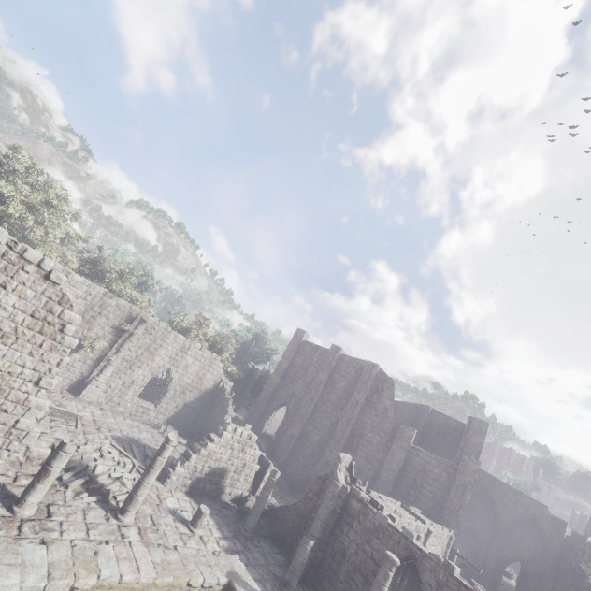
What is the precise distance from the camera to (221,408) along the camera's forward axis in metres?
25.9

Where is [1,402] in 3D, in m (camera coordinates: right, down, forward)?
(-10.74, 3.95, 10.90)

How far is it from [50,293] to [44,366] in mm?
2849

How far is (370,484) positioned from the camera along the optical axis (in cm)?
2539

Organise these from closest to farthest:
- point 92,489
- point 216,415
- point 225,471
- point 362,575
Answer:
1. point 92,489
2. point 362,575
3. point 225,471
4. point 216,415

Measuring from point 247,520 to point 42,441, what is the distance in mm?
10411

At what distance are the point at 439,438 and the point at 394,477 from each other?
11360 millimetres

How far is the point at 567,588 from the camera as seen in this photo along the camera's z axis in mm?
24640

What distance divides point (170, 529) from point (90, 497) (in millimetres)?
3564

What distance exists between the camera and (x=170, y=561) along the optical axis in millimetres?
10430

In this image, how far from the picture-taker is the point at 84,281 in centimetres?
1996

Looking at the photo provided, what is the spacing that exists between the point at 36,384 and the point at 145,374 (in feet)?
40.4

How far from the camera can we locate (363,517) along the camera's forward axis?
15.0 metres

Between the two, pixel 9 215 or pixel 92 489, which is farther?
pixel 9 215

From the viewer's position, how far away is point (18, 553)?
781 cm

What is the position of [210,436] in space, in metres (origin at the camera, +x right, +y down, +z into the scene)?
(-4.81, 8.05, 16.95)

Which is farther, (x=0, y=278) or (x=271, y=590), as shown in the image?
(x=271, y=590)

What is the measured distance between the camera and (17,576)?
7254 mm

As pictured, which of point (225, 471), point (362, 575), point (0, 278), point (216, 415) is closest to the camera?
point (0, 278)

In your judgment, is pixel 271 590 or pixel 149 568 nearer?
pixel 149 568

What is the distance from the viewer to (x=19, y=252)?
35.3ft

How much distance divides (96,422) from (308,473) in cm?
1856

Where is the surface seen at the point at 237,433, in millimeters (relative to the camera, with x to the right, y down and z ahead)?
(-3438, 8301, 17820)
